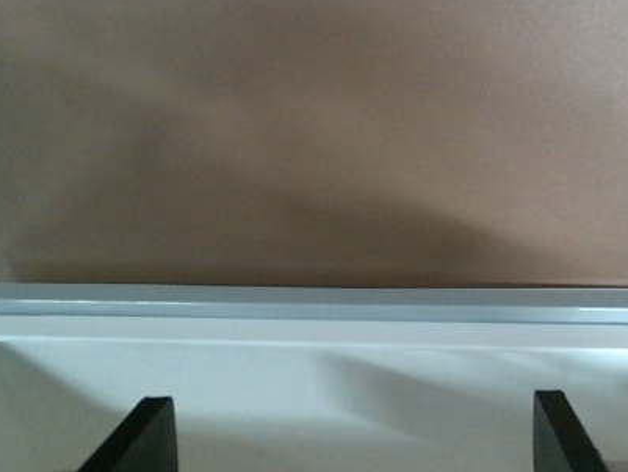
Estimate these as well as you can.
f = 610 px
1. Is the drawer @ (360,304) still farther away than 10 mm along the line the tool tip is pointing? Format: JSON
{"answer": true}
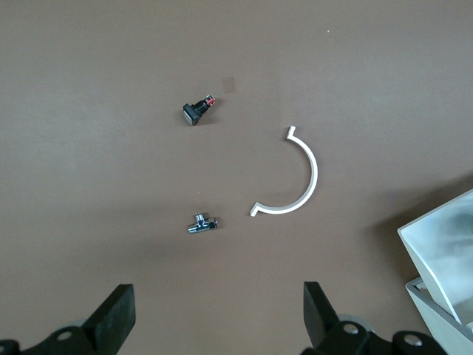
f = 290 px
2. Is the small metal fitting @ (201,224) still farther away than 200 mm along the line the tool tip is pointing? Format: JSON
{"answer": true}
